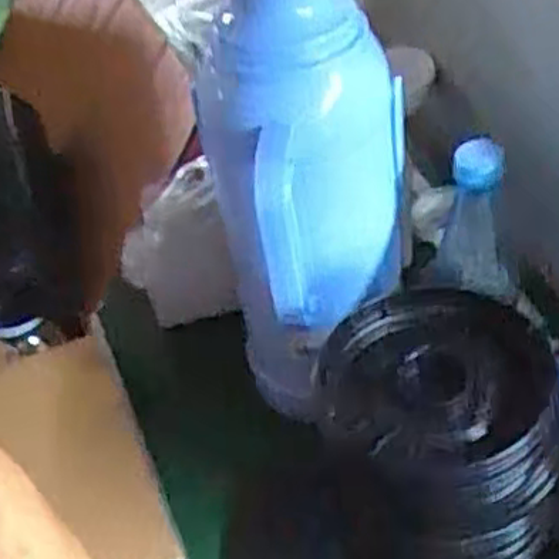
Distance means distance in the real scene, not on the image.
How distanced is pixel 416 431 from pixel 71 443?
0.289 m

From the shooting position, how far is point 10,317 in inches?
31.12

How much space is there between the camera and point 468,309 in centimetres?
57.2

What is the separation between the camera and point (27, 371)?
0.755 m

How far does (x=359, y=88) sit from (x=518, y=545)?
0.311 m

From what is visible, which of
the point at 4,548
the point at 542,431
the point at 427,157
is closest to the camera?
the point at 4,548

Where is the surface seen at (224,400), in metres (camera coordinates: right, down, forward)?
(-0.053, 0.115, 0.872)

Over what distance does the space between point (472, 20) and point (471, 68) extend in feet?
0.202

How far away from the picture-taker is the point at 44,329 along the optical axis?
0.802m

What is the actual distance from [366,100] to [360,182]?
0.223 feet

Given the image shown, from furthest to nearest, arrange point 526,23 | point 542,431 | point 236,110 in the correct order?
point 526,23
point 236,110
point 542,431

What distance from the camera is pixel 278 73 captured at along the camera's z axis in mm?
585

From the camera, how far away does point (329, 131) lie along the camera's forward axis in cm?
62.4

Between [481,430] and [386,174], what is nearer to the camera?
[481,430]

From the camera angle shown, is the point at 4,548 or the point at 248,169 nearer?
the point at 4,548

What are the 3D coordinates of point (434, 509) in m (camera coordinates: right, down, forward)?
(0.092, 0.137, 0.538)

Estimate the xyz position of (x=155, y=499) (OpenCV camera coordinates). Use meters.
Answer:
(-0.093, 0.166, 0.688)

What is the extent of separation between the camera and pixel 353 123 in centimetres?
61.9

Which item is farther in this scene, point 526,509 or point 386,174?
point 386,174

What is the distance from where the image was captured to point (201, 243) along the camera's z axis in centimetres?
76.9

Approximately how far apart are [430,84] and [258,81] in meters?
0.293

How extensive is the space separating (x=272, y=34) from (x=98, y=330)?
353 millimetres

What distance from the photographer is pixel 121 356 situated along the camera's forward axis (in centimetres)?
87.3
